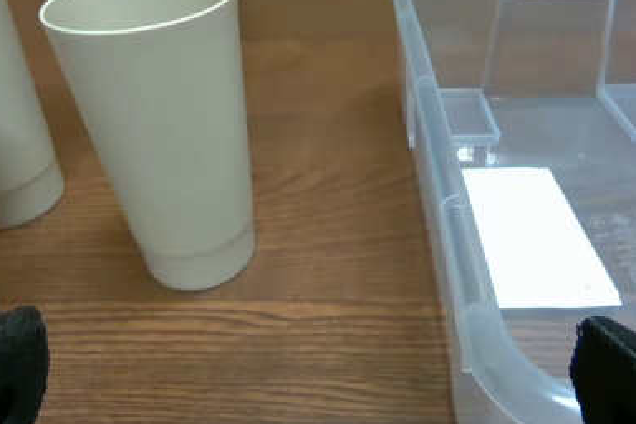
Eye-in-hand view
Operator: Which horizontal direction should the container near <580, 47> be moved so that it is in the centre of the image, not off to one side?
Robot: left
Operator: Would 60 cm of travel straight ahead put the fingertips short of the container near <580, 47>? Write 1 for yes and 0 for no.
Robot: 0
